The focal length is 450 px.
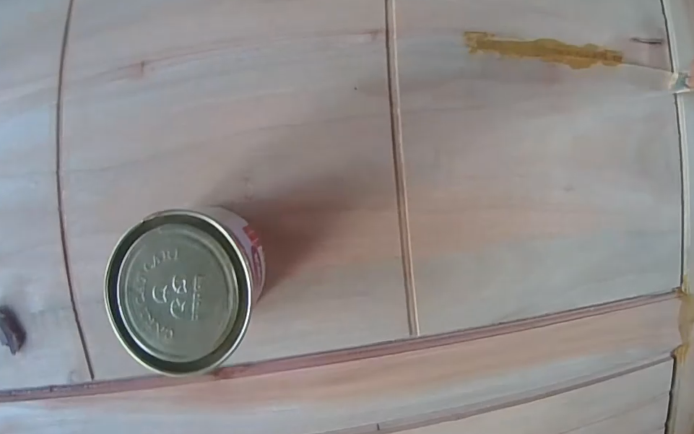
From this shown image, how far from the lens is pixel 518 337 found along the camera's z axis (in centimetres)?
41.0

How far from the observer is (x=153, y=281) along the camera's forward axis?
0.275m

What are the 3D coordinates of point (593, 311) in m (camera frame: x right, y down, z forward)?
(0.262, 0.098, 0.416)

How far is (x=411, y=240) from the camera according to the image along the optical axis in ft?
1.317

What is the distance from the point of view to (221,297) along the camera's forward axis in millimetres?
279

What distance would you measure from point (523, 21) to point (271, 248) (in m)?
0.330

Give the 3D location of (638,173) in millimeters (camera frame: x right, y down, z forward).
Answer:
(317, -59, 415)

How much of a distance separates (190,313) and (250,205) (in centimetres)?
13.2

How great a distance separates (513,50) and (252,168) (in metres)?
0.272

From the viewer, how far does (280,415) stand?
15.64 inches

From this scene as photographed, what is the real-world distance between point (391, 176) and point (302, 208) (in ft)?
0.273

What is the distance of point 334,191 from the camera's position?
393 mm

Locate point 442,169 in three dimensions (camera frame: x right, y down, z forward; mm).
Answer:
(86, -44, 400)

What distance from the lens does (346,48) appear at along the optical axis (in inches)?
15.30

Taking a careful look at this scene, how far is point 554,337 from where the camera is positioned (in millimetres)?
413

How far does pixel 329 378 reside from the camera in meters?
0.398
